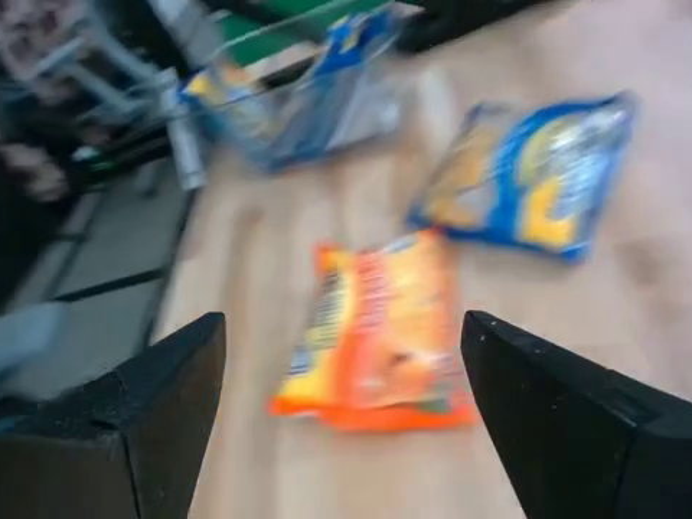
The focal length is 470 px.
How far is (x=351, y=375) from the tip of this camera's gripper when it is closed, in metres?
0.177

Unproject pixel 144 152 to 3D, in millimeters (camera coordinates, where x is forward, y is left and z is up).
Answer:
(670, 296, 158)

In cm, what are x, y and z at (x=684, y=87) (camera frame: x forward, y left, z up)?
(37.0, -25.4, 13.0)

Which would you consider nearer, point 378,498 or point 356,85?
point 378,498

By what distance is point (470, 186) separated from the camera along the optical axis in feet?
1.130

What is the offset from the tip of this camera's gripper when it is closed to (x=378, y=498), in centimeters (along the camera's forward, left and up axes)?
(15.5, -1.5, -11.5)

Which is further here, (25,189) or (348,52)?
(25,189)

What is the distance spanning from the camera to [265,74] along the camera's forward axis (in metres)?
0.663

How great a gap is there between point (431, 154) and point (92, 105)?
7.387ft

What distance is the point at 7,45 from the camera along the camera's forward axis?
212.7 cm

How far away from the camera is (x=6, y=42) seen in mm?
2121

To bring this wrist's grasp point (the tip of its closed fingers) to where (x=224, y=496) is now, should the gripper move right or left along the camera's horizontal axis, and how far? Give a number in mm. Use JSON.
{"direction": "left", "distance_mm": 81}

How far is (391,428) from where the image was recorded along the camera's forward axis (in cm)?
28.6

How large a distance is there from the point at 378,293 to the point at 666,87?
0.929 feet

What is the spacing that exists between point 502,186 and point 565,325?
0.340 feet

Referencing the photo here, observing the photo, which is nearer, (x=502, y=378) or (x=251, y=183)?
(x=502, y=378)

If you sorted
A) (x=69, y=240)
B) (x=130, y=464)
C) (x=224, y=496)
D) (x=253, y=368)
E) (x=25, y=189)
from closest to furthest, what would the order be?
(x=130, y=464)
(x=224, y=496)
(x=253, y=368)
(x=25, y=189)
(x=69, y=240)

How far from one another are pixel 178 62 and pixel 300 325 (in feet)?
1.277

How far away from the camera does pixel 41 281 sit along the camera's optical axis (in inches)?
89.89

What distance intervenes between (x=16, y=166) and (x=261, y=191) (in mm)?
2351

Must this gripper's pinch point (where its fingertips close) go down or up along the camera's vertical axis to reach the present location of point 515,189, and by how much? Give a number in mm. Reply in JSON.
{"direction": "up", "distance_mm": 66}

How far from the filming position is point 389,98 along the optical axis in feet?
1.451

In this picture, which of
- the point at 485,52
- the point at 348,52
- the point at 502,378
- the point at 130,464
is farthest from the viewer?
the point at 485,52

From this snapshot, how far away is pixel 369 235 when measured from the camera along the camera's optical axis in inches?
15.69

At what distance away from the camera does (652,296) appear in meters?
0.279

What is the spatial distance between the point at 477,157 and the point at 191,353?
12.53 inches

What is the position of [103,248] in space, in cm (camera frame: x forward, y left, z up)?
(229.1, 122.9, 5.5)
